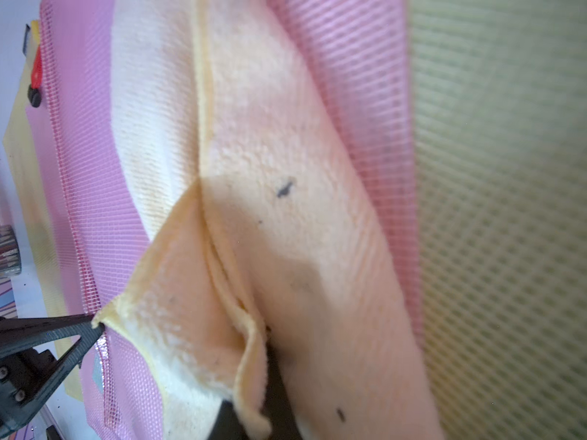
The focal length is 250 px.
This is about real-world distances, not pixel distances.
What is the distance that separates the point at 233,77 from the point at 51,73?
219 mm

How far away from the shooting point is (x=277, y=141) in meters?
0.063

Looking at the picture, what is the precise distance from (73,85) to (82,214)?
0.287 feet

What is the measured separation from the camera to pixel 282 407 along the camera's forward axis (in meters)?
0.062

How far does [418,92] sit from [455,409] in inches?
3.23

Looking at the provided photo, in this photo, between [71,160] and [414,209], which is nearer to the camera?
[414,209]

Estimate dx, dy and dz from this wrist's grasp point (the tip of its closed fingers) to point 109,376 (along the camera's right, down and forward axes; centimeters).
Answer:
(-15.4, 8.1, 10.7)

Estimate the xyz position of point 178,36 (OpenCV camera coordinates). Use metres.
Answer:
(-0.036, -0.053, 0.073)

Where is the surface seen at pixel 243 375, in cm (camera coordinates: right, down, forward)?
(-1.5, 4.1, 6.8)

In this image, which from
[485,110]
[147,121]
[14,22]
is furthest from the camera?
[14,22]

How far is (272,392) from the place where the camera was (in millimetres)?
67

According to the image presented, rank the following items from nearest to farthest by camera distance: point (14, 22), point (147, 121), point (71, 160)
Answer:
point (147, 121) → point (71, 160) → point (14, 22)

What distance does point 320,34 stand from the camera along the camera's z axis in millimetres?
65

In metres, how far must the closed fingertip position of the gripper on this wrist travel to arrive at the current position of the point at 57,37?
0.246

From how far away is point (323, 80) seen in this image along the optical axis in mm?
66

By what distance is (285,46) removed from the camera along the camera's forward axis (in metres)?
0.062

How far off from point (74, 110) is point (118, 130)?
0.362 ft

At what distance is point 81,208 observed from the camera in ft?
0.573

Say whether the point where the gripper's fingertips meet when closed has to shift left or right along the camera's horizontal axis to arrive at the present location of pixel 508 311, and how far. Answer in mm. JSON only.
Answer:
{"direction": "right", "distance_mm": 62}

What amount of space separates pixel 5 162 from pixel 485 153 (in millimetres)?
549

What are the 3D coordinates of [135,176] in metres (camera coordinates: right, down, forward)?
(-0.065, -0.017, 0.093)

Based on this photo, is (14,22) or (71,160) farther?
(14,22)

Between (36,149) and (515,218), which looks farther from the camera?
(36,149)

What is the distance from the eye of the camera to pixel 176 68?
0.074 metres

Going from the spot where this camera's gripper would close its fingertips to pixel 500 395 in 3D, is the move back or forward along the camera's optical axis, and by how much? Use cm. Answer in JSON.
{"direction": "back", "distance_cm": 2.4}

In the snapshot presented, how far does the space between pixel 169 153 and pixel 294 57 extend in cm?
4.9

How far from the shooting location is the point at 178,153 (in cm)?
7.8
